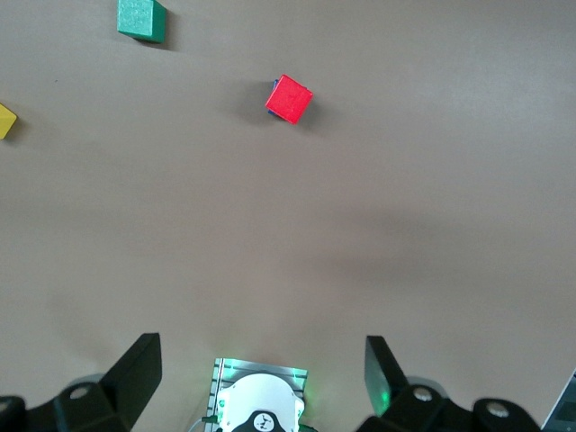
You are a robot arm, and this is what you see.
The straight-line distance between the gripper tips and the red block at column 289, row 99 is 391 mm.
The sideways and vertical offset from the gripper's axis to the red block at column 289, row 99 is 13 mm right and 185 mm up.
